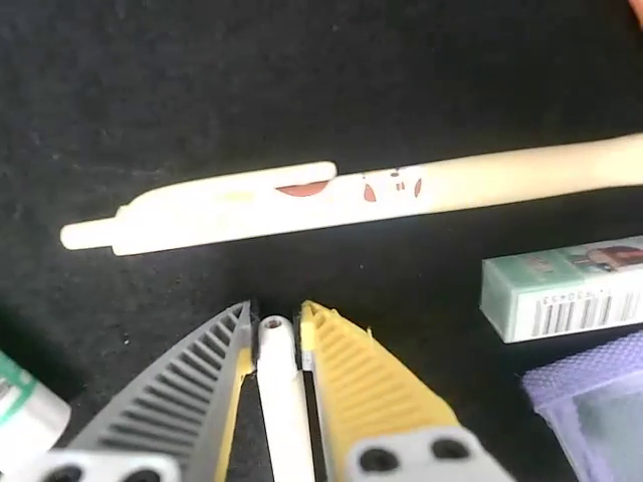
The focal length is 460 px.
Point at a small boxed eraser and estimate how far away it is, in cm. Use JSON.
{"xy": [563, 295], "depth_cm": 12.3}
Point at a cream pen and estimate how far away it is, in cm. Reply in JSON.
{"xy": [351, 196], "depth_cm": 11.5}
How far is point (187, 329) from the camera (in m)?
0.143
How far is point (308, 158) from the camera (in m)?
0.121
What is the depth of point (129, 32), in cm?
10.9
